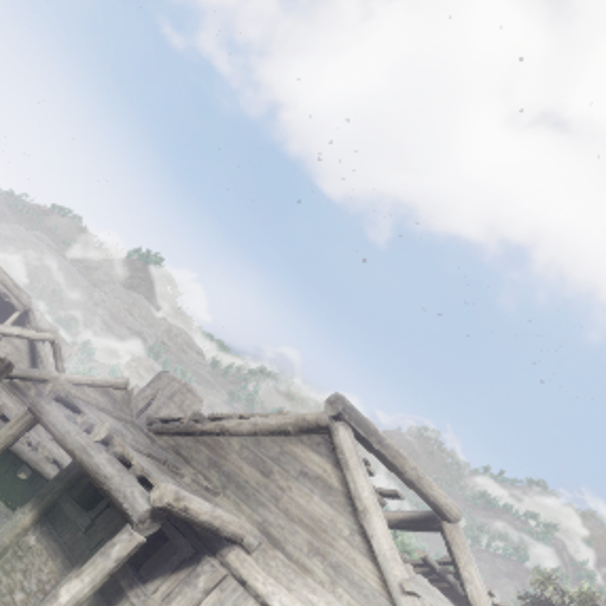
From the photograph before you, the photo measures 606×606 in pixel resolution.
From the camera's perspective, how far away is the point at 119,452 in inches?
458

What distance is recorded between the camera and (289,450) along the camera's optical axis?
12666 mm

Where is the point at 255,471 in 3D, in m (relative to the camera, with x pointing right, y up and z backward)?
(-0.99, -3.22, -12.74)

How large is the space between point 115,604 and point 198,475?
290cm

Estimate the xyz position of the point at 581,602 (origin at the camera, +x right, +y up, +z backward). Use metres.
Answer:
(9.79, -11.07, -26.61)

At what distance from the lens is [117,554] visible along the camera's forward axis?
388 inches

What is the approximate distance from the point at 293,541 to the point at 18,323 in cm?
3517

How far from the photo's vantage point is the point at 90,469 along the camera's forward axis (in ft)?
36.9

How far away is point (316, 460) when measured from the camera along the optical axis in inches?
483

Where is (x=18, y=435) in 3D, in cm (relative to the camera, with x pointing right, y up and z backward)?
(-590, -274, -1296)

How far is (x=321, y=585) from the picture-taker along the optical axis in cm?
1086

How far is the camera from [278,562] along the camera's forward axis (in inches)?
446

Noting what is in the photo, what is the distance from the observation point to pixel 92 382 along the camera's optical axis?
78.6 feet

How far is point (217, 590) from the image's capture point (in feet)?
37.2

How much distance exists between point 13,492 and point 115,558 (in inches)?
584
